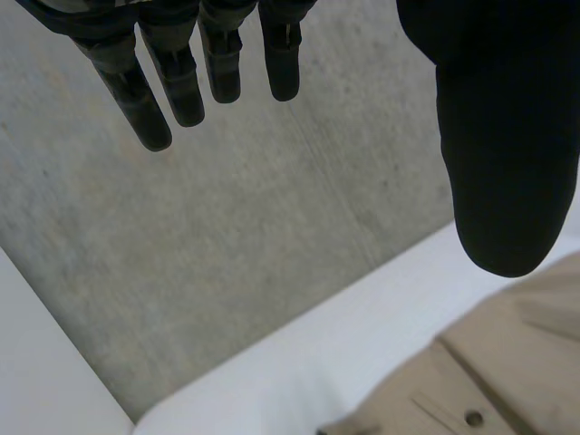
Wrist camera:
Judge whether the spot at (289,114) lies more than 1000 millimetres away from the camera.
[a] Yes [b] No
b
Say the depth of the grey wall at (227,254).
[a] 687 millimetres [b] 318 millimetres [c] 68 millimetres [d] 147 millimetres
a
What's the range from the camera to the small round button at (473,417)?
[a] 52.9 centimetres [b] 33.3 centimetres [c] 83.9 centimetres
b
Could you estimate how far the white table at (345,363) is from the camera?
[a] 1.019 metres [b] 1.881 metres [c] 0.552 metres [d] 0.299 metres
c
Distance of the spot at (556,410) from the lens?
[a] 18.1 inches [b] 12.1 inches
b
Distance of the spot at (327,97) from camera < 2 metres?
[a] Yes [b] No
a
